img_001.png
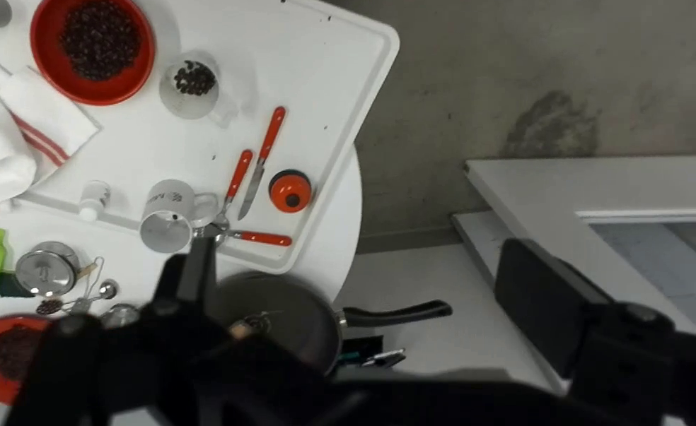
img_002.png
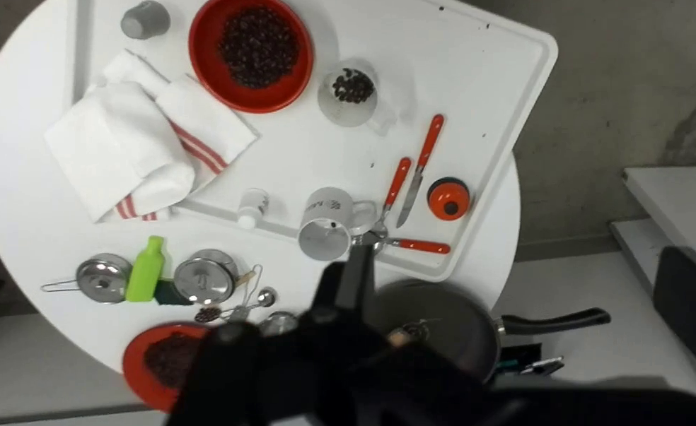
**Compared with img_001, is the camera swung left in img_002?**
Yes

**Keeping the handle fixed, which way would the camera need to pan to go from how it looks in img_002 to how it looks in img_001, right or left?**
Right

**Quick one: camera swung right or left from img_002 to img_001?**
Right

